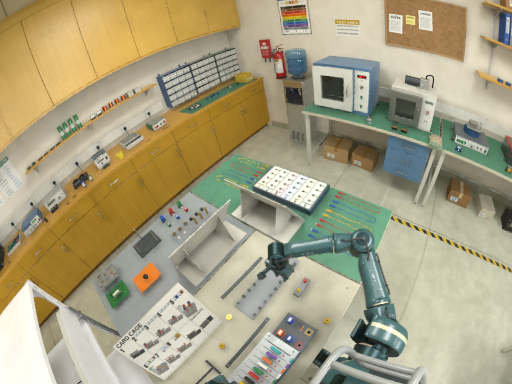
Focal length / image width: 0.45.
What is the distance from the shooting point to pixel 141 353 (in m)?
0.708

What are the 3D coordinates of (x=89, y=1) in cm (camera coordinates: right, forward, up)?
(-165.3, 125.7, 189.1)

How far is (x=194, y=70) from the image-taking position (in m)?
2.890

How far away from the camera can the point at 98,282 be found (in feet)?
3.747

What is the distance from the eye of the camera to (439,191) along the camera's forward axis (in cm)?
215.6

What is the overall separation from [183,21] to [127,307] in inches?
117.60

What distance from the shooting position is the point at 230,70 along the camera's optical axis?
128.77 inches

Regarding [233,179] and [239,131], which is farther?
[239,131]

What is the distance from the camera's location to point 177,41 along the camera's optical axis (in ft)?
7.412

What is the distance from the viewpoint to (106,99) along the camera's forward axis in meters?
2.176

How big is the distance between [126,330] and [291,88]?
119.78 inches

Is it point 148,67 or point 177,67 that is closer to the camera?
point 148,67

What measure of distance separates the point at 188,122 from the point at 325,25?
2.062 meters

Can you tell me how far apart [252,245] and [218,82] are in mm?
2832

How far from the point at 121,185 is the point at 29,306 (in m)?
1.860

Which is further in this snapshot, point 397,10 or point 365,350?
point 397,10

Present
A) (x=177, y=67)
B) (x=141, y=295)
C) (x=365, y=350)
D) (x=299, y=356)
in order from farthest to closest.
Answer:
(x=177, y=67) > (x=141, y=295) > (x=299, y=356) > (x=365, y=350)

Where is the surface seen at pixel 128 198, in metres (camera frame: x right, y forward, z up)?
(-1.436, 2.301, -0.073)

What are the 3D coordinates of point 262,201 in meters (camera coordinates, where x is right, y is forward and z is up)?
(0.042, 1.467, -0.061)

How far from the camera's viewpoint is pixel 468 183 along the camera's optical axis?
2045 mm

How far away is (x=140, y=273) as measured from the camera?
1178mm

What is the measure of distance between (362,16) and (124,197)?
10.925ft

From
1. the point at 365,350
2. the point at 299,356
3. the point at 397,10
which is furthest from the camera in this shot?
the point at 397,10
